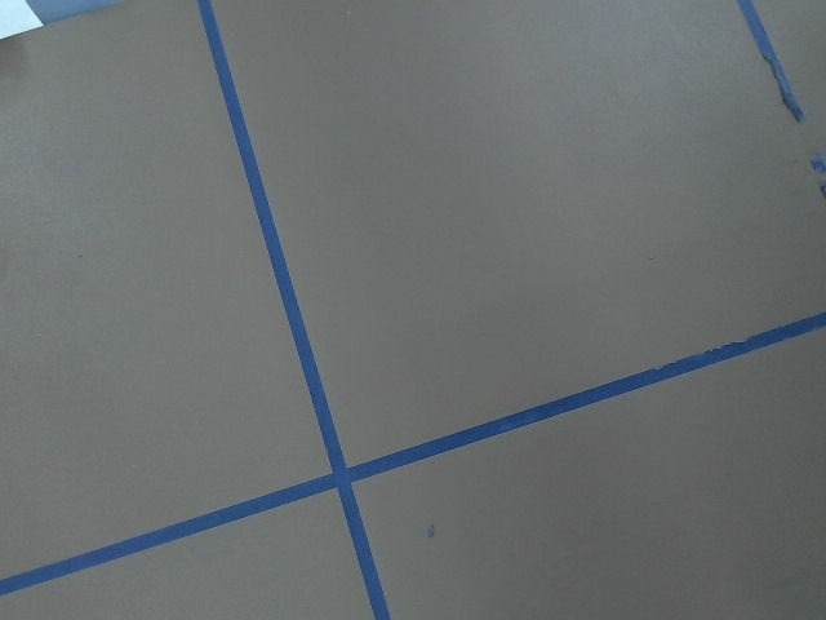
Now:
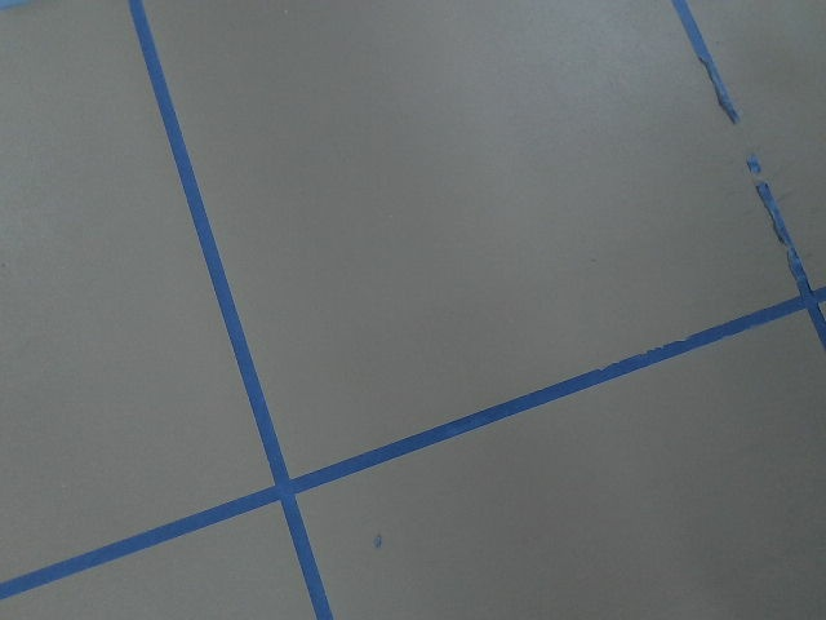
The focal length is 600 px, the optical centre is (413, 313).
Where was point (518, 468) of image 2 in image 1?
[571, 464]
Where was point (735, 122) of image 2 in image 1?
[799, 120]
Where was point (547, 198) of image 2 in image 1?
[605, 196]
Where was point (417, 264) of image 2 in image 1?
[474, 260]
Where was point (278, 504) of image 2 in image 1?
[335, 492]
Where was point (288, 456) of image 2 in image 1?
[345, 445]
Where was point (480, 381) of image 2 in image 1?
[535, 377]
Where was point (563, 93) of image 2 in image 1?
[623, 91]
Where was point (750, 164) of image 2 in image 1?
[814, 164]
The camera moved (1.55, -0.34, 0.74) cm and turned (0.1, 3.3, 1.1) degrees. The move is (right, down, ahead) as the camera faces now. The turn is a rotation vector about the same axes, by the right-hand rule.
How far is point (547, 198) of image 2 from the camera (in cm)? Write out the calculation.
In image 1: (605, 196)
Lens distortion: small
Without the rotation = (605, 196) rotated by (-0.1, -3.3, -1.1) degrees = (565, 196)
Parallax in x = 565 − 547 = 18 px
Pixels from centre = 565 − 413 = 152 px
Depth = (focal length × move right − pixels from centre × move ahead) ÷ parallax = (600 × 1.55 − 152 × 0.74) ÷ 18 = (930 − 112.48) ÷ 18 = 817.52 ÷ 18 = 45.4 cm
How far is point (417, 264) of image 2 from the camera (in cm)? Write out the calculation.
In image 1: (474, 260)
Lens distortion: small
Without the rotation = (474, 260) rotated by (-0.1, -3.3, -1.1) degrees = (438, 260)
Parallax in x = 438 − 417 = 21 px
Pixels from centre = 438 − 413 = 25 px
Depth = (focal length × move right − pixels from centre × move ahead) ÷ parallax = (600 × 1.55 − 25 × 0.74) ÷ 21 = (930 − 18.5) ÷ 21 = 911.5 ÷ 21 = 43.4 cm
